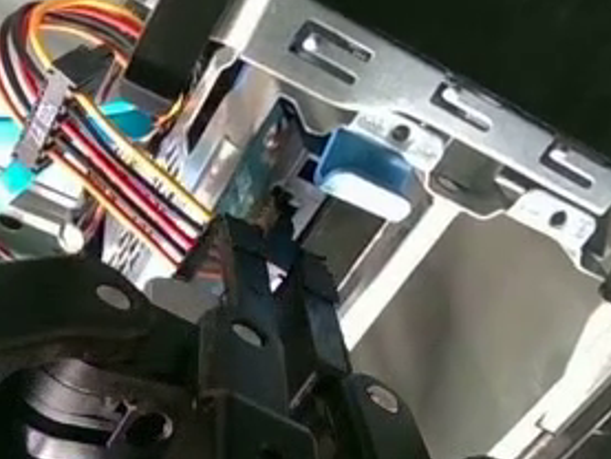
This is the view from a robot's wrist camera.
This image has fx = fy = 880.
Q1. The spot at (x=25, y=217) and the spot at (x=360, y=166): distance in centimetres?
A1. 19.7 centimetres

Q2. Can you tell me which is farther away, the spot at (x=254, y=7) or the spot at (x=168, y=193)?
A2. the spot at (x=168, y=193)

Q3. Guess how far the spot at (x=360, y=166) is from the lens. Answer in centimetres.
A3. 15.5 centimetres

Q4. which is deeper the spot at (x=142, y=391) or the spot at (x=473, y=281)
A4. the spot at (x=473, y=281)

